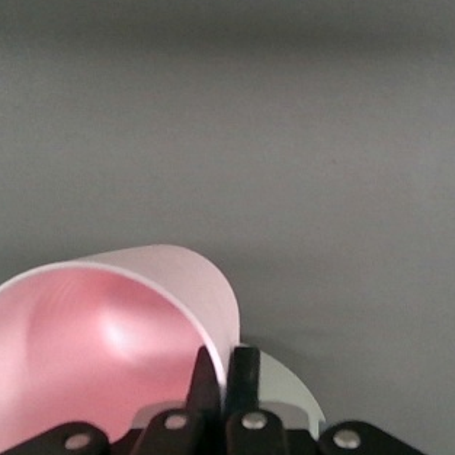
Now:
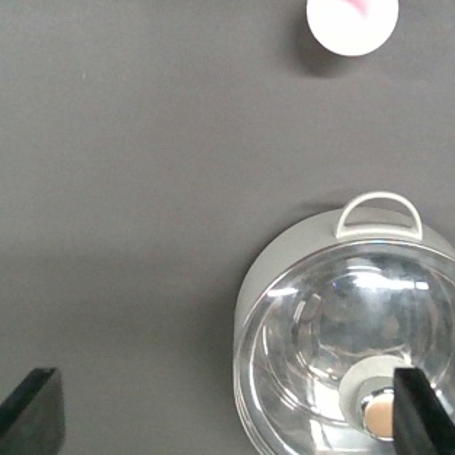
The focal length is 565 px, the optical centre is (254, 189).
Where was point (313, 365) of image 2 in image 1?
out of view
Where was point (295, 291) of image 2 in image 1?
hidden
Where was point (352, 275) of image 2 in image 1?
hidden
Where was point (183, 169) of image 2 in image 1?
hidden
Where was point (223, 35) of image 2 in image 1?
[59, 159]
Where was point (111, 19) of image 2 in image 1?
out of view
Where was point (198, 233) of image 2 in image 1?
hidden
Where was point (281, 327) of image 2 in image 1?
out of view
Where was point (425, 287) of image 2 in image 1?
hidden
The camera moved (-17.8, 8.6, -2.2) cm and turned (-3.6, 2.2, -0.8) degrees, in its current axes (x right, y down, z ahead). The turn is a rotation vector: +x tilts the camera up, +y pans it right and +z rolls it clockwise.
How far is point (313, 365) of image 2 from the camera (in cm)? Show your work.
Match in image 1: out of view, so can't triangulate
Estimated depth ≈ 57.9 cm
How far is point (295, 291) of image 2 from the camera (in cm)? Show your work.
Match in image 1: hidden, so can't triangulate
Estimated depth ≈ 53.6 cm
